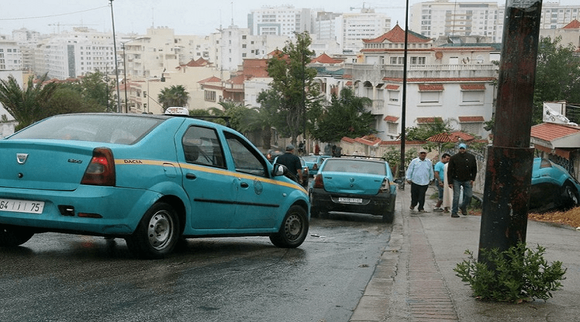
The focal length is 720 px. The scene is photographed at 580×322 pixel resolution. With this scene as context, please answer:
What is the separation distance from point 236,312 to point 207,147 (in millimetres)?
2853

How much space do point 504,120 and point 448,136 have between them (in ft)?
104

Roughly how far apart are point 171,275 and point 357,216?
10522 millimetres

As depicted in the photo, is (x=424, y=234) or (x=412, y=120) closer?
(x=424, y=234)

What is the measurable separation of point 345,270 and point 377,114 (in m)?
57.1

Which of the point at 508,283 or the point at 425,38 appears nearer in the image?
the point at 508,283

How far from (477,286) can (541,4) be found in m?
2.22

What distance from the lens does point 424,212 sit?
17391mm

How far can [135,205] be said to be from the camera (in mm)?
6797

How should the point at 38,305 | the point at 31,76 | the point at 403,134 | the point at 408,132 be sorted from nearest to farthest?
the point at 38,305 → the point at 403,134 → the point at 31,76 → the point at 408,132

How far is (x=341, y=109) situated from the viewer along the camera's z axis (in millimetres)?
63875

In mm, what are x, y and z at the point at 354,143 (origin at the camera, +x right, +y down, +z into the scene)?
(4564, -1216, 51250)

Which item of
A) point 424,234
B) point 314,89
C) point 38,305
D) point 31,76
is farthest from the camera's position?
point 314,89

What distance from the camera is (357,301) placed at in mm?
6176

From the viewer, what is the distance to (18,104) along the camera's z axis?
37094mm

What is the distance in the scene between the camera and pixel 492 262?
565 centimetres

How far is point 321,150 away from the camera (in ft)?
226

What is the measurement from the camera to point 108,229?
6.72 meters

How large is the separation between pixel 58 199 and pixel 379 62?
2664 inches

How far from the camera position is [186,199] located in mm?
7387

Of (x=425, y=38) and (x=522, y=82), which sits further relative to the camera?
(x=425, y=38)

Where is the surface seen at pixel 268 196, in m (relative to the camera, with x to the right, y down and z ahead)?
(-0.27, 0.44, 8.98)

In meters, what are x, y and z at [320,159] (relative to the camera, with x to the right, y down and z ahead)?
(1.42, -0.07, 33.38)
